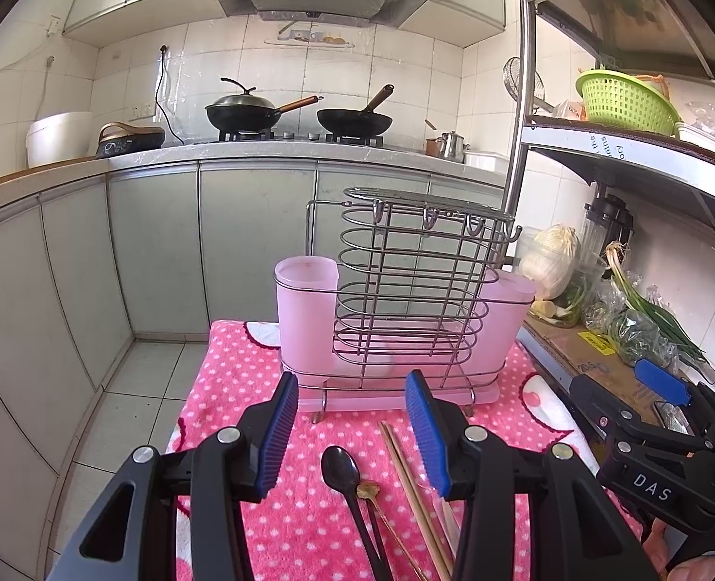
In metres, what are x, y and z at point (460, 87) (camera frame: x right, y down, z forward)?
(0.586, -1.156, 1.337)

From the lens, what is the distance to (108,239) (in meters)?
0.800

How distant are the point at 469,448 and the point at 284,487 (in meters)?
0.234

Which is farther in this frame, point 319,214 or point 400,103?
point 400,103

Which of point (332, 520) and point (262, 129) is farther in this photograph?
point (262, 129)

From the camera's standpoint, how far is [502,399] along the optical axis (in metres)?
0.364

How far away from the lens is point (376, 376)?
1.101 feet

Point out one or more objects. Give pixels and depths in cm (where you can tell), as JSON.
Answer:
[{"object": "small gold-coloured spoon", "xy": [369, 490], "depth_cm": 23.5}, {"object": "utensil holder", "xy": [395, 314]}, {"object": "black spoon", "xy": [342, 467], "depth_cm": 24.8}]

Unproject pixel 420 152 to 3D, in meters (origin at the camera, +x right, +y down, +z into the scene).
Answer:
(0.345, -0.754, 1.481)

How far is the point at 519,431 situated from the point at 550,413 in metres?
0.070

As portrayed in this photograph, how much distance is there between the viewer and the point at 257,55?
3.560 feet

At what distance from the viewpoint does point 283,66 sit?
114.6 cm

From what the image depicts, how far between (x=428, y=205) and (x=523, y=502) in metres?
0.310

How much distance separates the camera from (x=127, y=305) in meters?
0.953

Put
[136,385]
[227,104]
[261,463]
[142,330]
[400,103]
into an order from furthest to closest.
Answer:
[400,103], [142,330], [227,104], [136,385], [261,463]

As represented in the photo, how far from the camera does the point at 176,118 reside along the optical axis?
1128 mm

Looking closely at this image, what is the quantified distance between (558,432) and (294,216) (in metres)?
0.927

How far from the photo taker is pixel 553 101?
2.463ft
